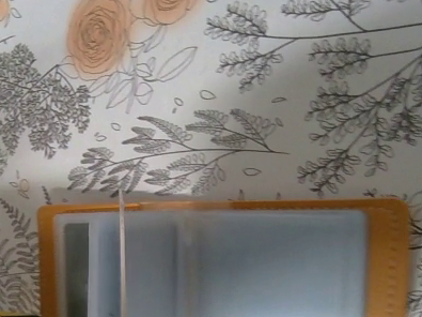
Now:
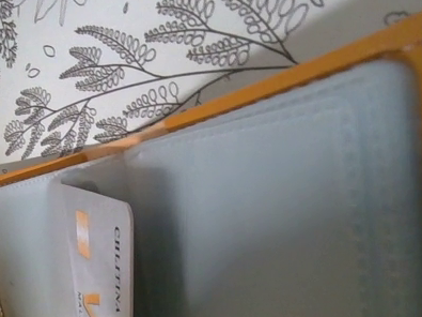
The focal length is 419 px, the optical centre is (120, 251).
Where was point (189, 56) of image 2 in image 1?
[212, 140]
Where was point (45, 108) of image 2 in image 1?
[107, 161]
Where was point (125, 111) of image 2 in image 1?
[168, 166]
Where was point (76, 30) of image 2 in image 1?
[138, 117]
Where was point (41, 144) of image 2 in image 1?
[100, 183]
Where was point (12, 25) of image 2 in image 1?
[87, 107]
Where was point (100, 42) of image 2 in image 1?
[155, 126]
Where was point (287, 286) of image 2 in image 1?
[269, 253]
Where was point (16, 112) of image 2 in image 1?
[82, 162]
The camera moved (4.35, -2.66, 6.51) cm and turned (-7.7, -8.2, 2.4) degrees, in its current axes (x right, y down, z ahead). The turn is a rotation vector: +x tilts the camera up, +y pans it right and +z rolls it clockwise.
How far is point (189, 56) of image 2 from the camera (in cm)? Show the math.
In image 1: (212, 140)
Lens distortion: small
Corrected for the turn = (212, 140) rotated by (7.7, 8.2, -2.4) degrees = (277, 65)
Disparity in x = 277 - 189 = 88 px
Pixels from centre = 277 - 120 = 157 px
Depth = (focal length · move right - pixels from centre · move ahead) / disparity = (419 · 4.35 - 157 · 6.51) / 88 = (1822.65 - 1022.07) / 88 = 800.58 / 88 = 9.1 cm
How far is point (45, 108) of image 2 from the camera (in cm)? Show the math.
In image 1: (107, 161)
Lens distortion: small
Corrected for the turn = (107, 161) rotated by (7.7, 8.2, -2.4) degrees = (163, 99)
Disparity in x = 163 - 45 = 118 px
Pixels from centre = 163 - 120 = 43 px
Depth = (focal length · move right - pixels from centre · move ahead) / disparity = (419 · 4.35 - 43 · 6.51) / 118 = (1822.65 - 279.93) / 118 = 1542.72 / 118 = 13.1 cm
